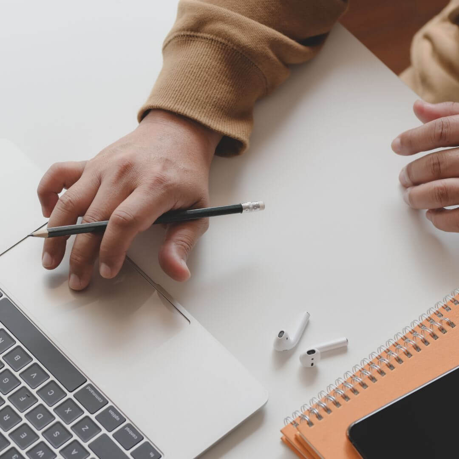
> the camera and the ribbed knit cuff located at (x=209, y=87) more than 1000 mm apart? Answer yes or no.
No.
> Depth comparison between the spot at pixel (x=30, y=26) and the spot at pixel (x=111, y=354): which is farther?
spot at pixel (x=30, y=26)
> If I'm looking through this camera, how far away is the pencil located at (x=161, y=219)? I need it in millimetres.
572
